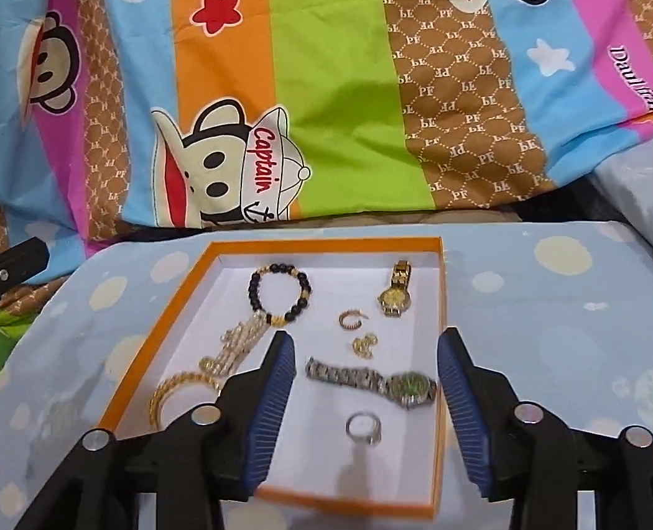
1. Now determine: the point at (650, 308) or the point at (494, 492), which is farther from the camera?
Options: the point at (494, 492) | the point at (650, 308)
the point at (650, 308)
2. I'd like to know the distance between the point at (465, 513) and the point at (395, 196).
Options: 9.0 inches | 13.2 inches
13.2 inches
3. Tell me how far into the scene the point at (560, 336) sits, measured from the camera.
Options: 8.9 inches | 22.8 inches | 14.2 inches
8.9 inches
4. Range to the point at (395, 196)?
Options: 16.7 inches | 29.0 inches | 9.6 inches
16.7 inches
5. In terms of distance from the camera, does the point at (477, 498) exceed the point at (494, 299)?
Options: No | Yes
No
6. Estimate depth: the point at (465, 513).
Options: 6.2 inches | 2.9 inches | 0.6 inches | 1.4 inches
6.2 inches
